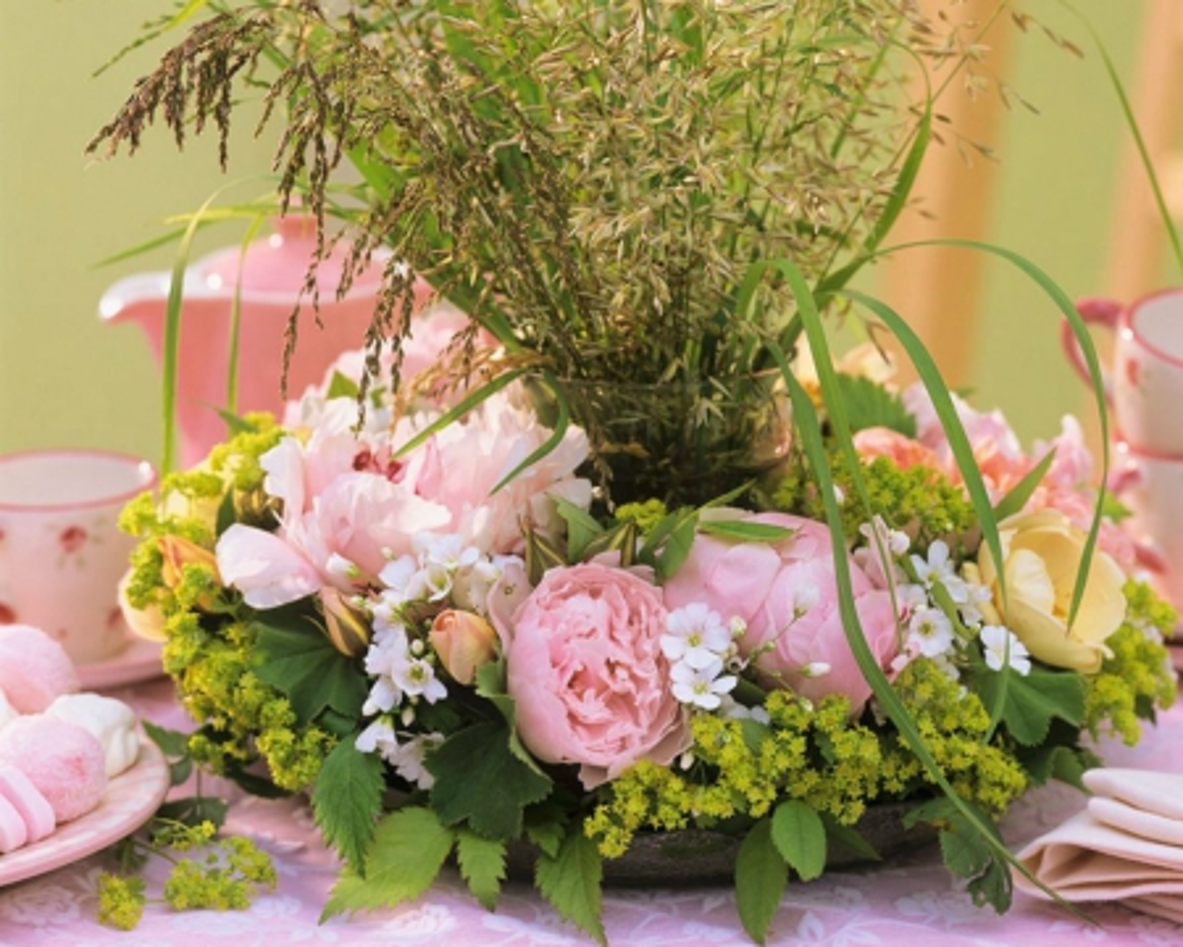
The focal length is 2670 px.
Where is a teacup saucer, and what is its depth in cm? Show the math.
Location: (124, 666)
Edge pixels: (80, 679), (159, 653)
Span in pixels = √((159 - 80)² + (679 - 653)²) = 83 px
True span ≈ 4.0 cm
Depth = focal length · true span / span in pixels = 2670 · 4.0 / 83 = 128.7 cm
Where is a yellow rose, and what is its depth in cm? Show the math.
Location: (1052, 590)
Edge pixels: (1010, 516), (1100, 669)
Span in pixels = √((1100 - 1010)² + (669 - 516)²) = 178 px
True span ≈ 7.4 cm
Depth = focal length · true span / span in pixels = 2670 · 7.4 / 178 = 111.0 cm
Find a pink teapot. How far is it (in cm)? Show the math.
Location: (256, 324)
Edge pixels: (159, 359), (424, 285)
Span in pixels = √((424 - 159)² + (359 - 285)²) = 275 px
True span ≈ 14.5 cm
Depth = focal length · true span / span in pixels = 2670 · 14.5 / 275 = 140.8 cm
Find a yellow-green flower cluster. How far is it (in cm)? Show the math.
Location: (811, 761)
Edge pixels: (584, 824), (1000, 745)
Span in pixels = √((1000 - 584)² + (824 - 745)²) = 423 px
True span ≈ 16.5 cm
Depth = focal length · true span / span in pixels = 2670 · 16.5 / 423 = 104.1 cm
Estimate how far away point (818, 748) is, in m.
1.06
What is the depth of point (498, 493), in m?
1.09
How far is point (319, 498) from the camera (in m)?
1.10
